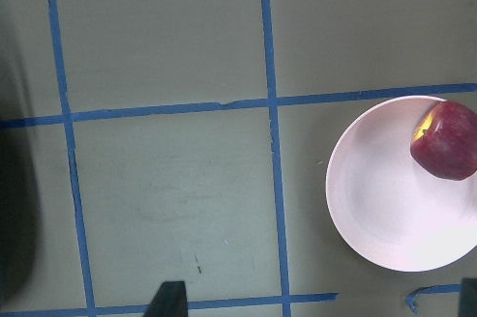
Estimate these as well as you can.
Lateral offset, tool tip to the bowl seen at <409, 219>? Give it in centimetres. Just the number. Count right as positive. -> 12.1
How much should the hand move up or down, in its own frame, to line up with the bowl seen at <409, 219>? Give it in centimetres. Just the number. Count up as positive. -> -8.1
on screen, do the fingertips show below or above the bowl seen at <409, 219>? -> below
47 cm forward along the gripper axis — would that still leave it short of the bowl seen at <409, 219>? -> no
